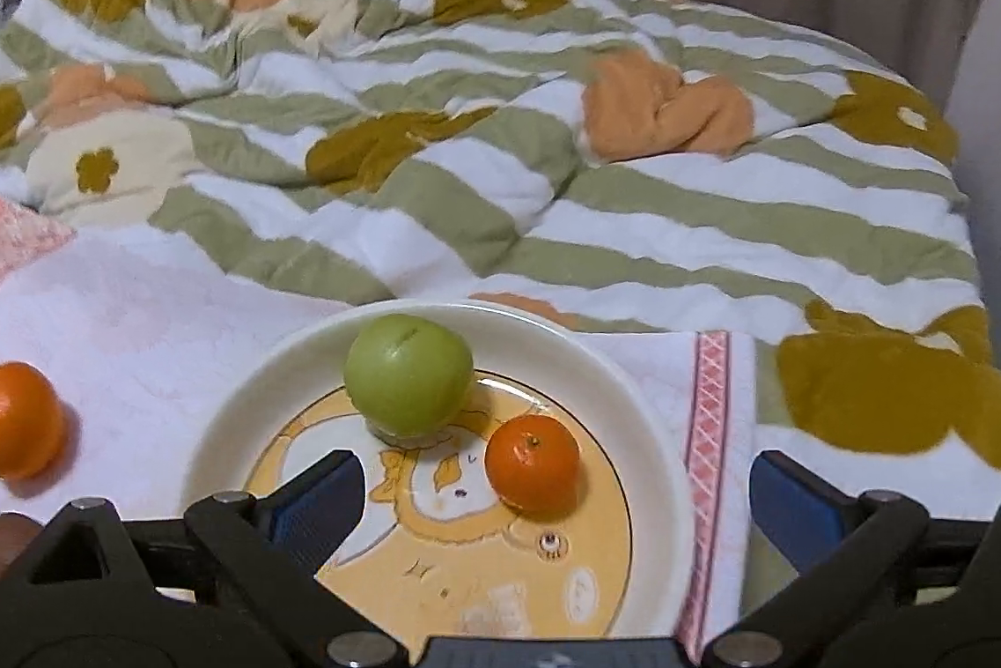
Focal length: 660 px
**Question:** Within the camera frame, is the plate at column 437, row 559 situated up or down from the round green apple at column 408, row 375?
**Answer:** down

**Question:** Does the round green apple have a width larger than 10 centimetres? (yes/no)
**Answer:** no

